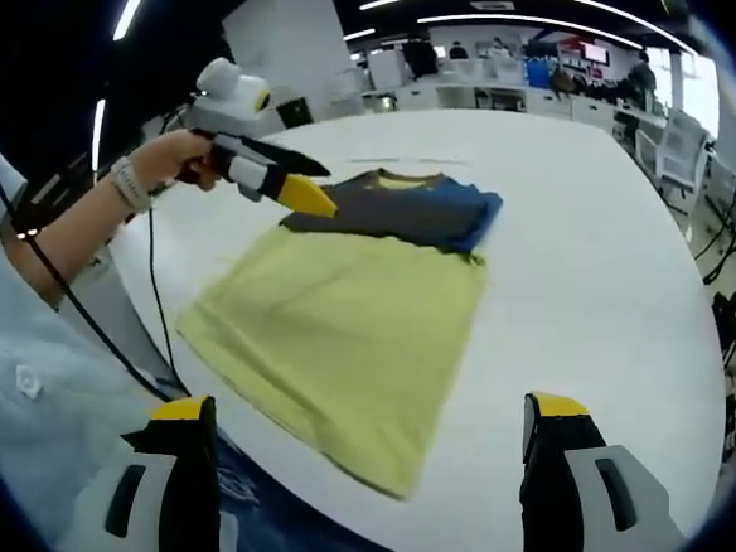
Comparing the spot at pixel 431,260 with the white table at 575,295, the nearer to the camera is the white table at 575,295.
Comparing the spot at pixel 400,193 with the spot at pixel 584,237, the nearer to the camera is the spot at pixel 584,237.
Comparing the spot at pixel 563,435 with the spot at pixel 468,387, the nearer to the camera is the spot at pixel 563,435.
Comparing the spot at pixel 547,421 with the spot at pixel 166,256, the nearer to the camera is the spot at pixel 547,421.
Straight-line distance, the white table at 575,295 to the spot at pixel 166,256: 0.795 m.
